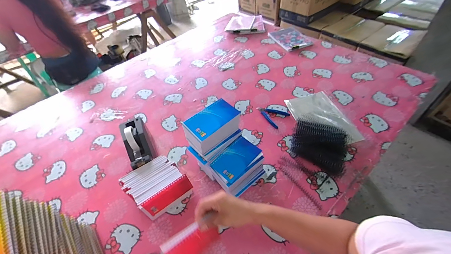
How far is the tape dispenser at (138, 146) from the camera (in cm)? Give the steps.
Edges: (128, 120), (145, 164)
Real size across the line of sight ≈ 15.3 cm
Size in the image = √((145 - 128)² + (164 - 120)²) = 47 px
Focal length ≈ 200 px
Depth = focal length · real size / size in the image = 200 · 15.3 / 47 = 65.1 cm
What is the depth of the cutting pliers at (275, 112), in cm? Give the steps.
Edges: (257, 108), (278, 127)
Real size across the line of sight ≈ 10.5 cm
Size in the image = √((278 - 257)² + (127 - 108)²) = 28 px
Depth = focal length · real size / size in the image = 200 · 10.5 / 28 = 75.0 cm
